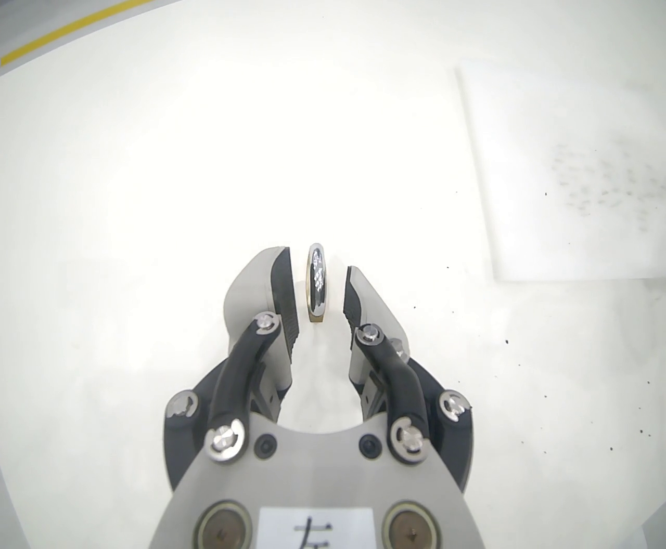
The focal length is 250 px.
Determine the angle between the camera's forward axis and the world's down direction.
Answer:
Approx. 10°
